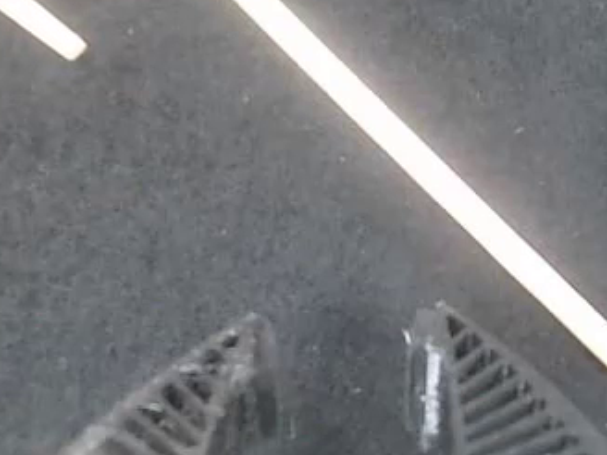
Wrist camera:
Find the distance between the spot at <141, 10> and the camera. Reply in plain English. The distance from the camera to the spot at <141, 10> comes out to 15.9 centimeters.
how far is the spot at <369, 258> from the spot at <387, 58> in real life
Reply in plain English. A straight line from the spot at <387, 58> to the spot at <369, 258> would be 4.0 centimeters long.
The spot at <506, 307> — depth? Reply in plain English. From where the picture was taken, the spot at <506, 307> is about 15.5 centimeters away.
From the camera, how far is the spot at <387, 58>? Reply in plain English. From the lens, the spot at <387, 58> is about 16.3 centimeters away.
What depth would a depth sensor at the camera report for the spot at <476, 154>? Reply in plain English. Judging by eye, the spot at <476, 154> is 16.1 centimeters from the camera.
I'd like the distance from the camera to the spot at <561, 34>. Reply in plain English. From the lens, the spot at <561, 34> is about 16.9 centimeters away.
I'm wondering how far the spot at <141, 10> is from the spot at <476, 154>. Reply in plain English. The direct distance between the spot at <476, 154> and the spot at <141, 10> works out to 6.9 centimeters.
Checking: how far is the spot at <404, 143> from my camera right now? Reply in plain English. The depth at the spot at <404, 143> is 15.9 centimeters.
